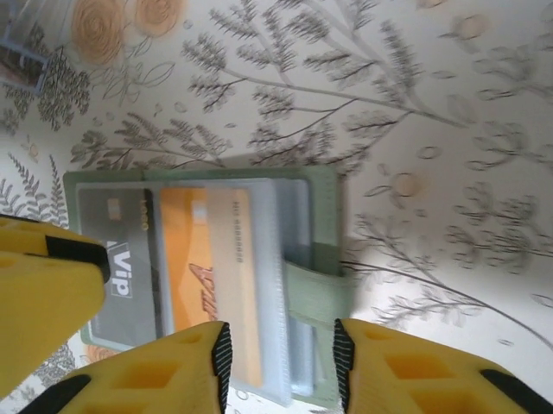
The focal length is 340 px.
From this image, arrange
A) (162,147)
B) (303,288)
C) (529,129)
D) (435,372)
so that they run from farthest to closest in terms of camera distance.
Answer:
(162,147) > (303,288) > (529,129) > (435,372)

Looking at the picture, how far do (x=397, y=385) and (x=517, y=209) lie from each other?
0.083m

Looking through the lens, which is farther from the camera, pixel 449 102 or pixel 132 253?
pixel 132 253

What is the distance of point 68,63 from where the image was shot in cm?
18.7

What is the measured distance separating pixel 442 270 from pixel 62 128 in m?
0.213

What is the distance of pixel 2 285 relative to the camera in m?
0.081

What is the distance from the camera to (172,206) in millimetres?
155

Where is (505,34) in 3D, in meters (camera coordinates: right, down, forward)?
(0.071, -0.054, 0.105)

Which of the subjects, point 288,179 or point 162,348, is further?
point 288,179

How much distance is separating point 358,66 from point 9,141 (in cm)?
22.9

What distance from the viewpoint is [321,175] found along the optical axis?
0.131 meters

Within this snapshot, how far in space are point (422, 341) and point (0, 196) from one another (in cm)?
27.8

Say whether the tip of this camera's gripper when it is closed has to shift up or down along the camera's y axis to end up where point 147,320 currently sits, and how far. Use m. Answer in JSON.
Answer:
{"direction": "down", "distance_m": 0.024}

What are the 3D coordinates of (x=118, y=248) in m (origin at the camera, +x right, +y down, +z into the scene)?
(-0.085, 0.022, 0.177)

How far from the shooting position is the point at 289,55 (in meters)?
0.134

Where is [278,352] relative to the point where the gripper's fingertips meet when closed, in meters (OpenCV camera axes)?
(-0.001, 0.025, 0.047)

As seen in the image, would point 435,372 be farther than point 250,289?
No

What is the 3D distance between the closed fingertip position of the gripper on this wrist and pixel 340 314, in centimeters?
4.7

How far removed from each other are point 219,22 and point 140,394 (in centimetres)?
14.2

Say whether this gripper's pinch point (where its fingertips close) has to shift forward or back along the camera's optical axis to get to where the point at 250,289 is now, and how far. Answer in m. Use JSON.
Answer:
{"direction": "forward", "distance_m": 0.045}

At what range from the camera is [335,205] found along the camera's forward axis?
13.1cm

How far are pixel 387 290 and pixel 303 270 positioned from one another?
0.034m

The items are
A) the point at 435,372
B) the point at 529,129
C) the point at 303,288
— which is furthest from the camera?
the point at 303,288

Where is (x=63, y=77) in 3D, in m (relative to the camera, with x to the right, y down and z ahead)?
(-0.123, -0.074, 0.190)

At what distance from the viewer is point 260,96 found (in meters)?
0.142

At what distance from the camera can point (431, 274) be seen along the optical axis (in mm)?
123

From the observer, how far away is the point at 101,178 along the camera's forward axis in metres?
0.184
